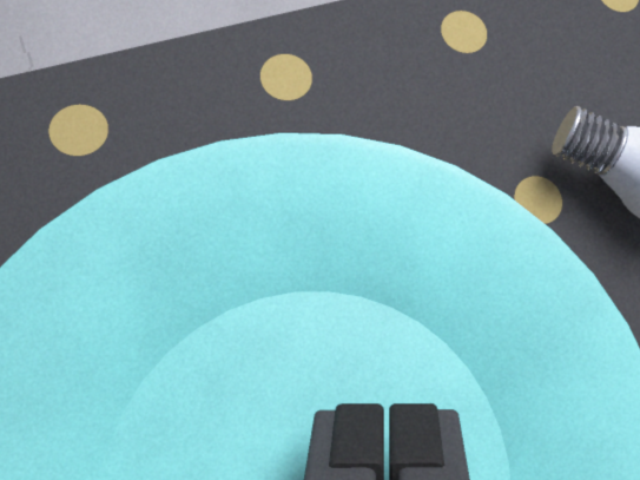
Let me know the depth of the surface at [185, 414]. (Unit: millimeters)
144 millimeters
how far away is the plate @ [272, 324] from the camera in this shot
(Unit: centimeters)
15.0 centimeters
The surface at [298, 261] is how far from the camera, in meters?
0.151 meters
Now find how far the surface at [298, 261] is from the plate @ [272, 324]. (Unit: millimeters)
16 millimeters
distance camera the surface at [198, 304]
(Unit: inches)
5.8 inches
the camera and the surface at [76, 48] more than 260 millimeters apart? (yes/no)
No
